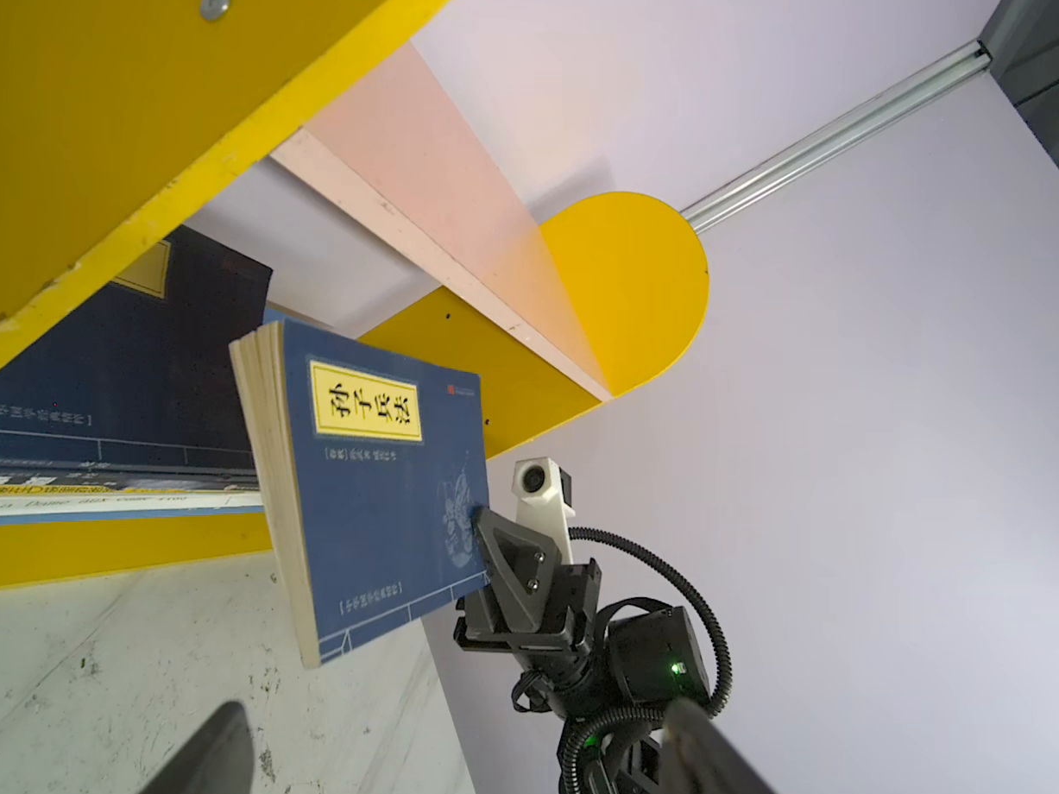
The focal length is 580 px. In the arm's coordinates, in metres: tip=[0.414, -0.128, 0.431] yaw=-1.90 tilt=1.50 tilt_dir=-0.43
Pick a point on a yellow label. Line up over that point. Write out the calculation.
Yellow label: at (361, 404)
Where the gripper would land: left of the picture
Gap right in the picture: about 0.027 m
Gap up in the picture: about 0.190 m
Picture right, in the arm's axes = (cos(yaw), sin(yaw)) = (cos(-1.90), sin(-1.90)) = (-0.323, -0.946)
Picture up, in the arm's axes = (-sin(yaw), cos(yaw)) = (0.946, -0.323)
Move = gap right * picture right + gap up * picture up = 0.027 * (-0.323, -0.946) + 0.190 * (0.946, -0.323) = (0.171, -0.087) m
Goal = tip + move = (0.414, -0.128) + (0.171, -0.087) = (0.585, -0.215) m
Distance to move = sqrt(0.171^2 + (-0.087)^2) = 0.192 m
Lined up to begin with (within 0.02 m)? 0.192 >= 0.02, so no
